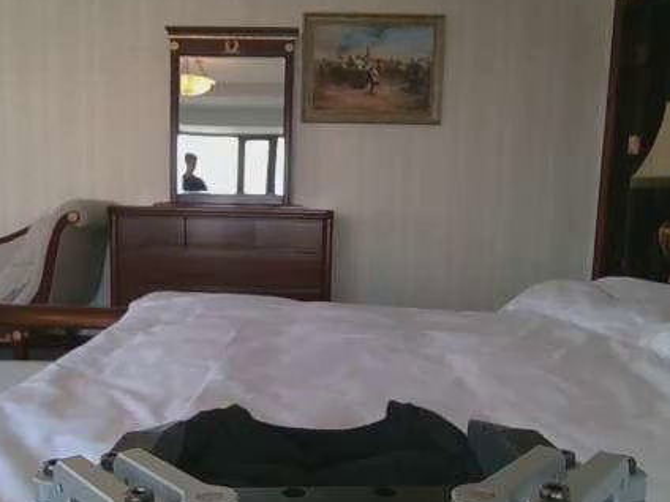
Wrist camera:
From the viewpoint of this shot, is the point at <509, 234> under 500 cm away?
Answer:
Yes
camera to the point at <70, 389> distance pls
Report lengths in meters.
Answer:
Maybe 0.831 m.
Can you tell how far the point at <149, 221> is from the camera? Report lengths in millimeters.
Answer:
The point at <149, 221> sits about 3144 mm away.
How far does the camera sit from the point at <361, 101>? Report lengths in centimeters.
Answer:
I'd say 362.6 cm.
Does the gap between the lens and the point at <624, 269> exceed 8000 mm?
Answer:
No
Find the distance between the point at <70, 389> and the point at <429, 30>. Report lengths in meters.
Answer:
I'd say 3.255 m.
